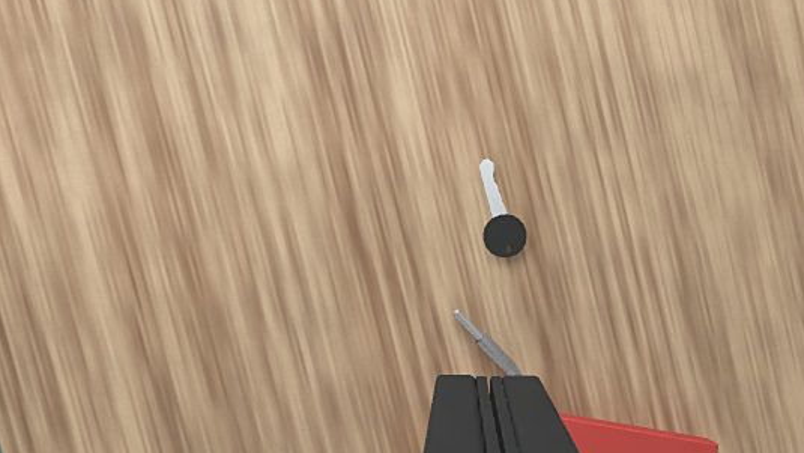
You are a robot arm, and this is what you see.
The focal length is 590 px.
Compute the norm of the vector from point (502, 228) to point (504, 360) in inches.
2.5
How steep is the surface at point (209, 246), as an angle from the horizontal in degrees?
0
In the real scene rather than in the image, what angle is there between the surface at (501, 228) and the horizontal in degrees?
0
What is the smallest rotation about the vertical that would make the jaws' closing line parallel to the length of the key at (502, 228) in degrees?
65
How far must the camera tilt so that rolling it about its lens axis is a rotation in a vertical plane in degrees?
86
